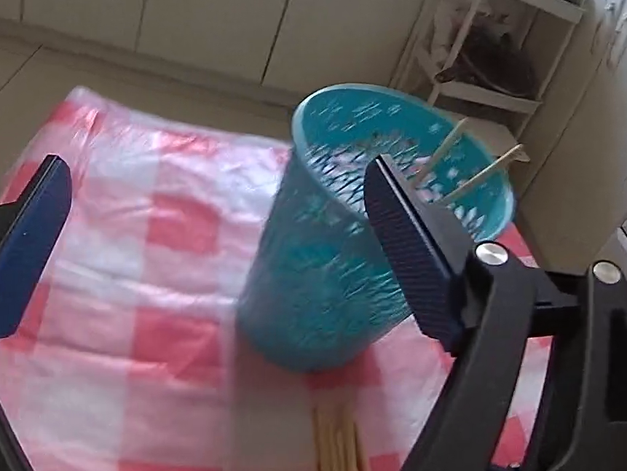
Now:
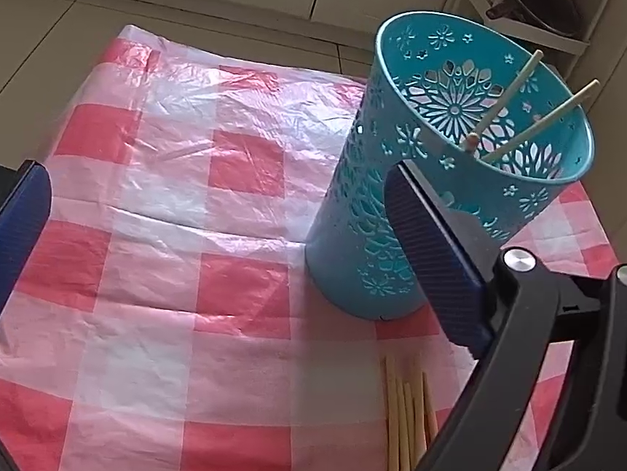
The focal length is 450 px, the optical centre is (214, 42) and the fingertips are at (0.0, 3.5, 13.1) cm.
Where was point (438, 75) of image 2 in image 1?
[364, 144]
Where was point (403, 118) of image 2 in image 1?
[313, 189]
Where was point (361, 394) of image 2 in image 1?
[292, 440]
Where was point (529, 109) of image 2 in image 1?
[454, 175]
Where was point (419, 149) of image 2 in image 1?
[328, 217]
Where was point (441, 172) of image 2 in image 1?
[351, 236]
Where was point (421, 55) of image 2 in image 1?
[346, 126]
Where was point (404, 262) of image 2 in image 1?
[327, 316]
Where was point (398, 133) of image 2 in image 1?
[310, 203]
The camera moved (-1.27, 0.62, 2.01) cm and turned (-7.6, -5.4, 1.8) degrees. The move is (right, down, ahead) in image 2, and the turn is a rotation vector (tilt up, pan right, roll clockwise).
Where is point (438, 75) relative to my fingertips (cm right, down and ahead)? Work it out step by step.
Same point in image 1: (364, 144)
Lens distortion: too large to triangulate
Depth ≈ 25.4 cm
Right of the camera ≈ 13.9 cm
Down from the camera ≈ 2.1 cm
From the fingertips = (right, down, depth) - fingertips = (13.9, 2.1, 25.4) - (0.0, 3.5, 13.1) = (13.9, -1.4, 12.3) cm
Would closing now pinch that exact spot? no
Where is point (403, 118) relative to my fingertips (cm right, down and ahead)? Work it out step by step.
Same point in image 1: (313, 189)
Lens distortion: too large to triangulate
Depth ≈ 16.7 cm
Right of the camera ≈ 7.6 cm
Down from the camera ≈ 3.1 cm
From the fingertips = (right, down, depth) - fingertips = (7.6, 3.1, 16.7) - (0.0, 3.5, 13.1) = (7.6, -0.4, 3.6) cm
Would closing now pinch that exact spot? no
